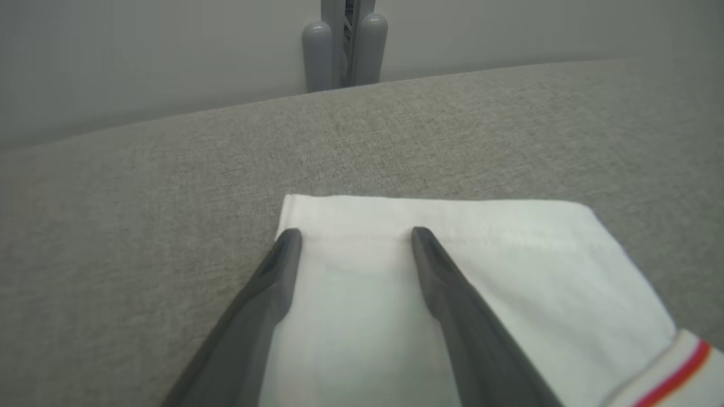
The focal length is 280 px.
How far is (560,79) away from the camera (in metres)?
0.161

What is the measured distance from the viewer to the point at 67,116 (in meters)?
0.263

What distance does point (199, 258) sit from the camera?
0.302 feet

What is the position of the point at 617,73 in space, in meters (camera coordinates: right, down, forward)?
(0.163, -0.091, 0.167)

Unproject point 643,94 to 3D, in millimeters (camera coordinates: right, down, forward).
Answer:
(166, -72, 153)

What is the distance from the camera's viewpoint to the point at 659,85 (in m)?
0.159

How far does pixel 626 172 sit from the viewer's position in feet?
0.389

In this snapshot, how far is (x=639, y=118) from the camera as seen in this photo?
13.9 centimetres

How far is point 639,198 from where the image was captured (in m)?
0.111

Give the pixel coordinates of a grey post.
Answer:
(343, 45)

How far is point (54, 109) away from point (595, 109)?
1.472 feet

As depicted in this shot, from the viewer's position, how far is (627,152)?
0.409 ft
